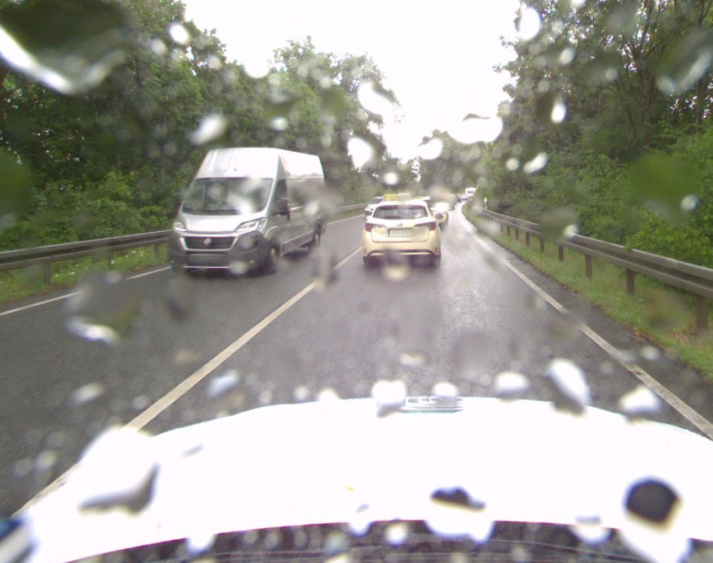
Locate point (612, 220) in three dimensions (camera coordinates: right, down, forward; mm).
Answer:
(5672, -1297, 11210)

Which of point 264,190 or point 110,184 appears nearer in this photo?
point 264,190

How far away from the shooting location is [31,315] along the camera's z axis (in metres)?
7.73

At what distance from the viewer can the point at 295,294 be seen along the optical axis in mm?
8632

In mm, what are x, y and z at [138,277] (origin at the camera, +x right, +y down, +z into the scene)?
(-4271, -159, 11314)

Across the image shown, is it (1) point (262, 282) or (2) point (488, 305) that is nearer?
(2) point (488, 305)

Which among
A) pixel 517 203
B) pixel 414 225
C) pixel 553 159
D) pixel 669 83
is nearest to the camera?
pixel 414 225

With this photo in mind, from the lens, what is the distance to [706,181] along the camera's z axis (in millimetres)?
7273

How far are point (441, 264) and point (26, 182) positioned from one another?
1145 centimetres

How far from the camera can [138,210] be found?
19.7 meters

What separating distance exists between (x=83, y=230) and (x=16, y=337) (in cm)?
952

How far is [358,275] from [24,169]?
1367 cm

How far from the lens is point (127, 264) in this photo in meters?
13.2

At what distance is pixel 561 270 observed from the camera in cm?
956

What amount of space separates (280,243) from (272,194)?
1454 mm

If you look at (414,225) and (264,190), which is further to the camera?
(264,190)

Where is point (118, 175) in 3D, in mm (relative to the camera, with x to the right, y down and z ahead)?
(-7869, -3608, 18573)

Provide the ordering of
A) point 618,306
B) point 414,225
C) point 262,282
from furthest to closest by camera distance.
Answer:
point 414,225, point 262,282, point 618,306

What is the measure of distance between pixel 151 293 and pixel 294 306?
9.22 ft

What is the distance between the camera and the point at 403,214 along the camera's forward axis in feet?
38.8

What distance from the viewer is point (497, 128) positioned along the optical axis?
115ft

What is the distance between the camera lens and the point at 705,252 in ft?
20.7

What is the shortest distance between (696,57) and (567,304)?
8823 millimetres
